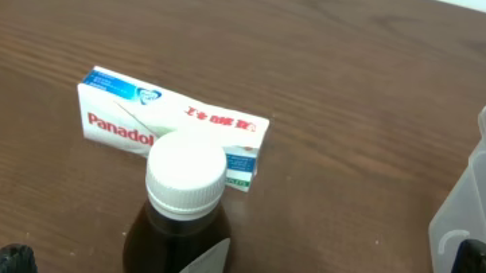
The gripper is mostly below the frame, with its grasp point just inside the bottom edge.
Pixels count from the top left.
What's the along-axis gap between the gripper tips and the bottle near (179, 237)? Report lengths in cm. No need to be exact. Around 6 cm forward.
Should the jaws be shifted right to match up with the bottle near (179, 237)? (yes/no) no
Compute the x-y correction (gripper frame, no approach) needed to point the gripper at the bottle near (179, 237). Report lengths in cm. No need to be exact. Shift 2 cm left and 5 cm down.
